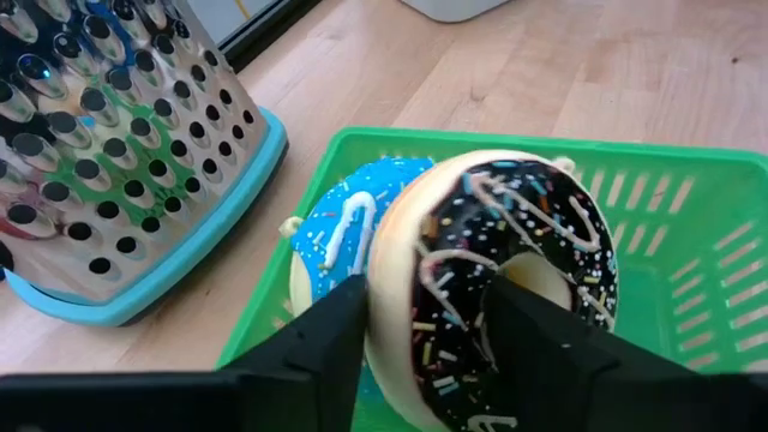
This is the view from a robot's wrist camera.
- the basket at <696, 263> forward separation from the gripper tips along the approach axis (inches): 1.1
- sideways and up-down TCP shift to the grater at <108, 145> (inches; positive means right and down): [-4.6, -1.2]
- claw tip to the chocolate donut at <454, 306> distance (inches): 0.9
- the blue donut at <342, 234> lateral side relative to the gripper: left
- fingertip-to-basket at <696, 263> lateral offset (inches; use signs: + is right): 4.0
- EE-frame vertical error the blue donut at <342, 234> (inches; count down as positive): -0.4
